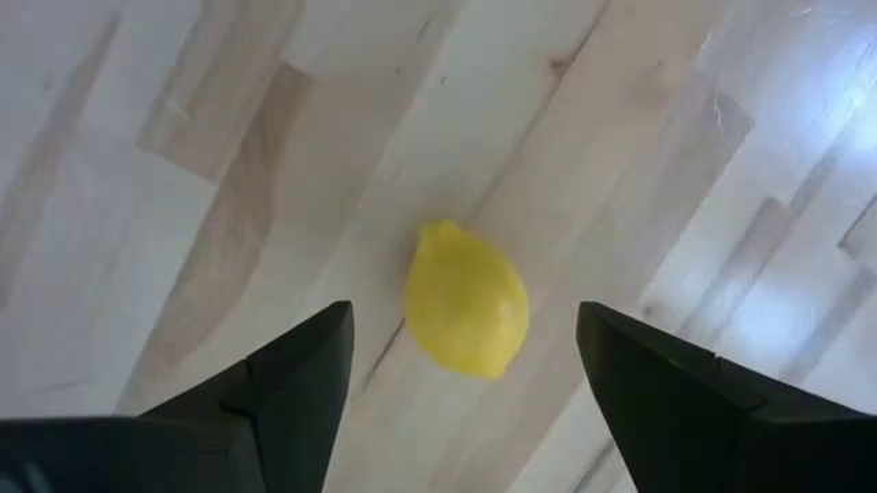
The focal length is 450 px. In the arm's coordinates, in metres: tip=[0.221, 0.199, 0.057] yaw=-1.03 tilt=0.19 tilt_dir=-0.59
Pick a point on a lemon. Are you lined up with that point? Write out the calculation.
Lemon: at (466, 300)
Going straight down, the gripper lands at: (447, 268)
Error right in the picture ~ 0.006 m
Error up in the picture ~ -0.009 m
Picture right, in the arm's axes = (cos(yaw), sin(yaw)) = (cos(-1.03), sin(-1.03)) = (0.515, -0.857)
Picture up, in the arm's axes = (-sin(yaw), cos(yaw)) = (0.857, 0.515)
Move = error right * picture right + error up * picture up = 0.006 * (0.515, -0.857) + (-0.009) * (0.857, 0.515) = (-0.005, -0.010) m
New position = tip + move = (0.221, 0.199) + (-0.005, -0.010) = (0.216, 0.189) m
Length of the move = sqrt((-0.005)**2 + (-0.010)**2) = 0.011 m
Lined up (within 0.02 m)? 0.011 < 0.02, so yes
